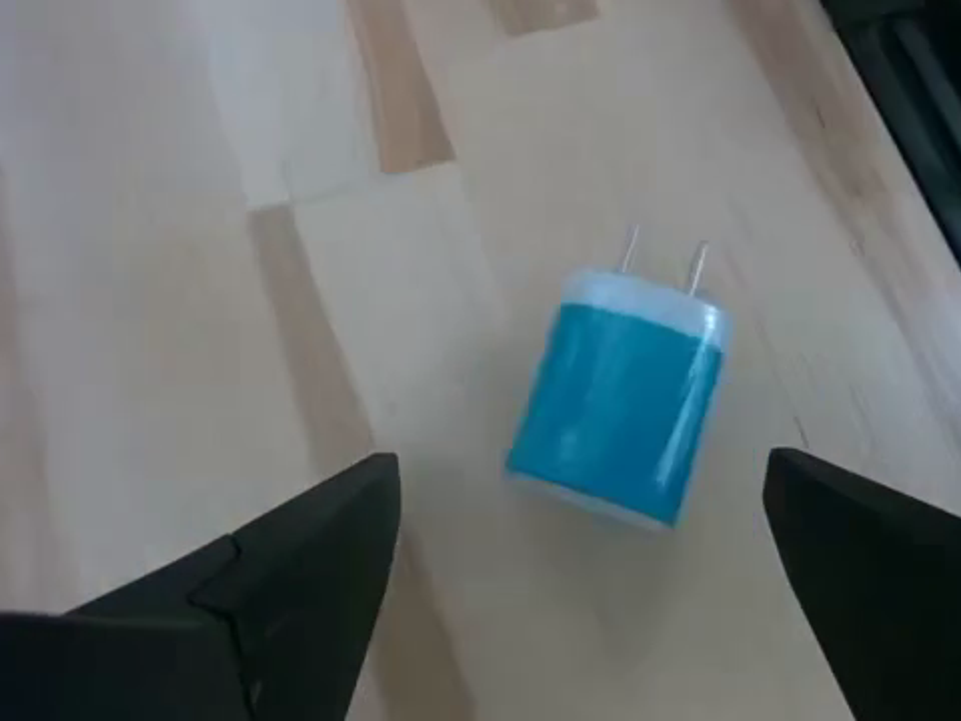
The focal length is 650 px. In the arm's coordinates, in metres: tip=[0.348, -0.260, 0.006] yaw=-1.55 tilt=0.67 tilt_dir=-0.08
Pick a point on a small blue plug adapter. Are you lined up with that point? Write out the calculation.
Small blue plug adapter: pixel (617, 407)
Where the gripper would land if it went straight down: (592, 480)
Offset right in the picture ≈ 0.002 m
Offset up in the picture ≈ 0.009 m
Picture right, in the arm's axes = (cos(yaw), sin(yaw)) = (cos(-1.55), sin(-1.55)) = (0.021, -1.000)
Picture up, in the arm's axes = (-sin(yaw), cos(yaw)) = (1.000, 0.021)
Move = offset right · picture right + offset up · picture up = 0.002 · (0.021, -1.000) + 0.009 · (1.000, 0.021) = (0.009, -0.002) m
Goal = tip + move = (0.348, -0.260) + (0.009, -0.002) = (0.357, -0.262) m
Length of the move = √(0.009² + (-0.002)²) = 0.009 m
Lined up (within 0.02 m)? 0.009 < 0.02, so yes
